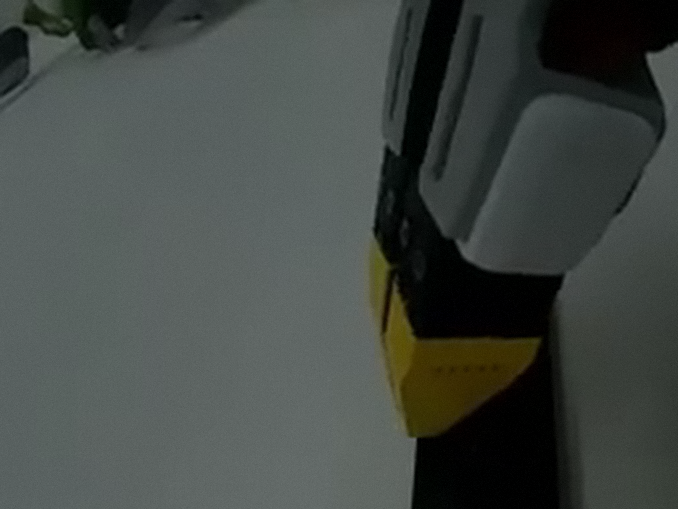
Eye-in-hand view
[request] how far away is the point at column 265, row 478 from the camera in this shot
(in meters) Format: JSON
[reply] {"value_m": 0.158}
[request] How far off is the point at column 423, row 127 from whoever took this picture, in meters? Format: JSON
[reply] {"value_m": 0.103}
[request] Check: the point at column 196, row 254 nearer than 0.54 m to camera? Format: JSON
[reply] {"value": true}
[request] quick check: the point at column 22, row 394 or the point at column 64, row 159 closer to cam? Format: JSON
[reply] {"value": "point at column 22, row 394"}
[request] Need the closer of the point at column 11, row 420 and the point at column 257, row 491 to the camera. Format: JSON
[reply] {"value": "point at column 257, row 491"}
